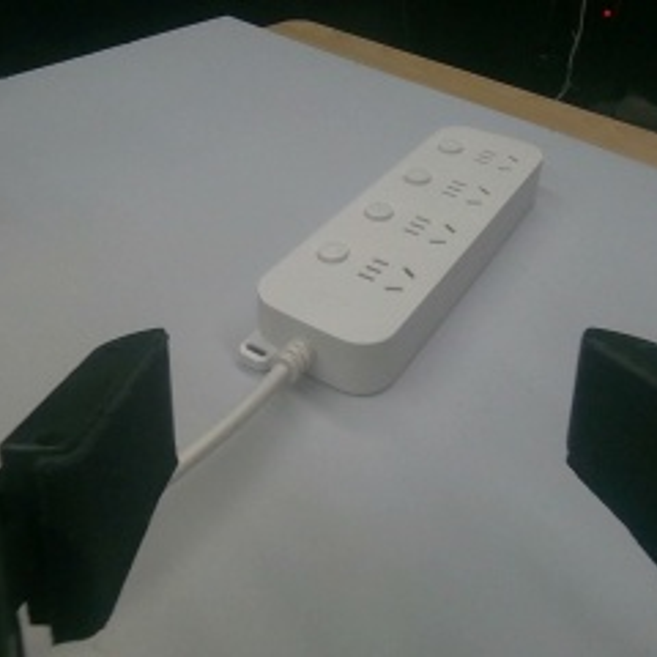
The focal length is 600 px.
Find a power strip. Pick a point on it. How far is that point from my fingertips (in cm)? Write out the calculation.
Where the fingertips would meet: at (352, 362), depth ≈ 11.2 cm
Power strip: at (403, 253), depth ≈ 27.6 cm
Forward = object depth − fingertip depth = 27.6 − 11.2 = 16.4 cm
Right of the fingertips ≈ 3.7 cm
Down from the fingertips ≈ -4.1 cm
Straight-line distance = √(forward² + right² + down²) = √(16.4² + 3.7² + (-4.1)²) = 17.3 cm
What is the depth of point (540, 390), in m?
0.257
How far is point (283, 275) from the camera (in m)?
0.266
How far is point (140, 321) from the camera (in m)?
0.290
